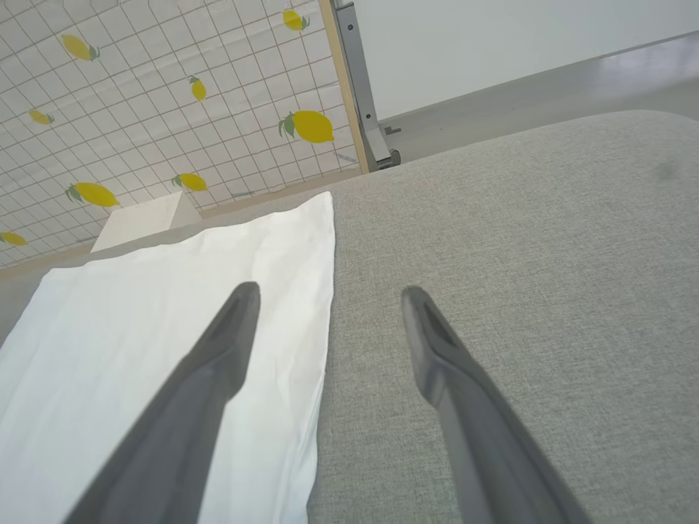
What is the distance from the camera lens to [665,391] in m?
0.186

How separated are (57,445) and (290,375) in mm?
174

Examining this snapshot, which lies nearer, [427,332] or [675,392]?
[427,332]

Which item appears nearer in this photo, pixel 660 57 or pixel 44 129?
pixel 44 129

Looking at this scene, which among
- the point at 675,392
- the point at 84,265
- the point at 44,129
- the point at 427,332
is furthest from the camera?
the point at 44,129

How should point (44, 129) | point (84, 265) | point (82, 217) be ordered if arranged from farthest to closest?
point (82, 217), point (44, 129), point (84, 265)

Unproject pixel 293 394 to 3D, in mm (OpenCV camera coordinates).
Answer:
(-34, 82, 217)

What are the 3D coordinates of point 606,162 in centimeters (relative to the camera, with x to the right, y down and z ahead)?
(20.9, -8.1, 30.5)

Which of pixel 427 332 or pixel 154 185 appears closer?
pixel 427 332

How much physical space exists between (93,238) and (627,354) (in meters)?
1.123

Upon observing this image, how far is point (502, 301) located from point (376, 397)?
0.327ft

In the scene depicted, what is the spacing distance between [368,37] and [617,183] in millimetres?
695

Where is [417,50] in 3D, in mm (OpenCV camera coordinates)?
(158, -486, 833)

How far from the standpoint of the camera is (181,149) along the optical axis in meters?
0.767

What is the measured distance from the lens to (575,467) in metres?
0.171

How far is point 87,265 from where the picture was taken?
1.216ft

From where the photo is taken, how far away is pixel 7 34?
56.4 cm

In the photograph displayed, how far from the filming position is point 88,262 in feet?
1.222

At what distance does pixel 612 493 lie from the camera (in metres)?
0.163

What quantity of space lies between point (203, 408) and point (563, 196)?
30.0cm

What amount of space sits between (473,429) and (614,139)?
35.7 centimetres

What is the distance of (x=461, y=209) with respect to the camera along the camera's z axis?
298mm

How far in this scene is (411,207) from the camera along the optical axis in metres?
0.314
